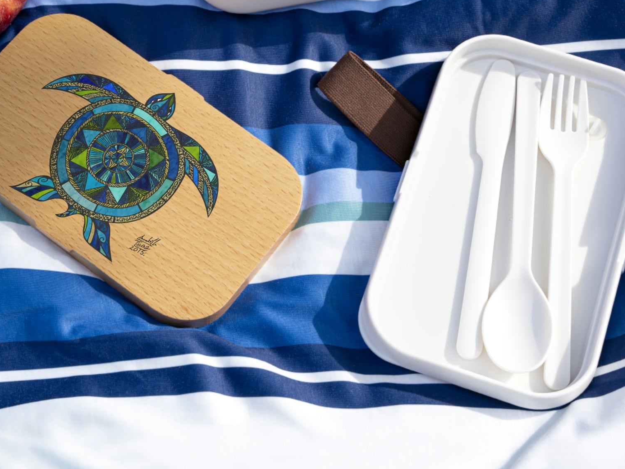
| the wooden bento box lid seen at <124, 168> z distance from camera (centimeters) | 61 |
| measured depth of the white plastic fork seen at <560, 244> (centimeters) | 58 |
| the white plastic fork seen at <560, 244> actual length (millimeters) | 152 |
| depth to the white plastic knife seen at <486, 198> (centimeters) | 59 |
